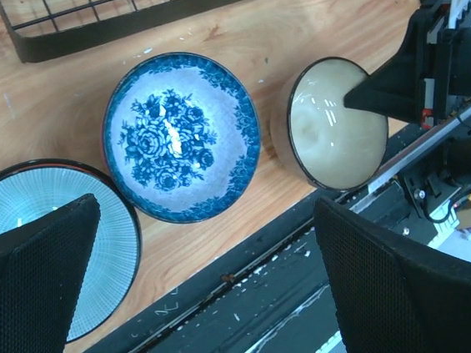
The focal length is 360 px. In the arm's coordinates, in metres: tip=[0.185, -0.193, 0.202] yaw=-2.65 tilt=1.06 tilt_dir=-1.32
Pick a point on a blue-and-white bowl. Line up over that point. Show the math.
Blue-and-white bowl: pixel (181, 138)
Spot straight below the gripper: (147, 202)
Offset right in the image ≈ 0.034 m
Offset up in the image ≈ 0.053 m
Image right, in the arm's axes = (cos(yaw), sin(yaw)) = (cos(-2.65), sin(-2.65)) = (-0.882, -0.472)
Image up, in the arm's axes = (-sin(yaw), cos(yaw)) = (0.472, -0.882)
Move = offset right × image right + offset up × image up = 0.034 × (-0.882, -0.472) + 0.053 × (0.472, -0.882) = (-0.005, -0.063) m
Target = tip + move = (0.185, -0.193) + (-0.005, -0.063) = (0.180, -0.256) m
Length of the move = √((-0.005)² + (-0.063)²) = 0.063 m
Already lined up (within 0.02 m)? 0.063 ≥ 0.02, so no
